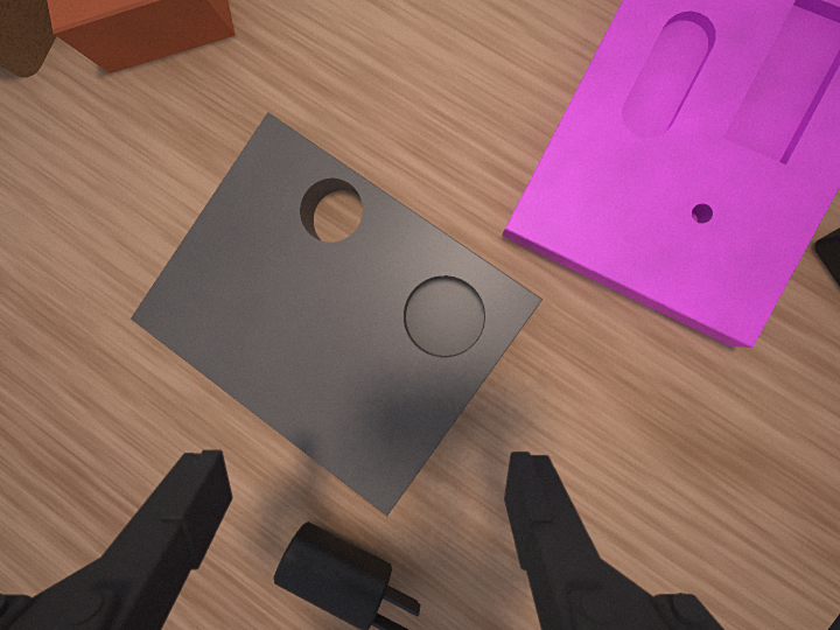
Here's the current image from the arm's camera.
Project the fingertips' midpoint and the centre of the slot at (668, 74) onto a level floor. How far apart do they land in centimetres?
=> around 18 cm
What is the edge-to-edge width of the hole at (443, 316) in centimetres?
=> around 4 cm
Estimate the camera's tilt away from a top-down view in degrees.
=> around 6°
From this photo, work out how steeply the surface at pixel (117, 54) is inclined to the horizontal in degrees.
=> around 90°
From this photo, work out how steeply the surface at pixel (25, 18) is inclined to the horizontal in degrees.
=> around 90°
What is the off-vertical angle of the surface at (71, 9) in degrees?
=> around 90°
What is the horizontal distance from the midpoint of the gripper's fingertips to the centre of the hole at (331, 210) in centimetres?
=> around 10 cm
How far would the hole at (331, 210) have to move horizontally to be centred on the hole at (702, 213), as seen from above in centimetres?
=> around 16 cm
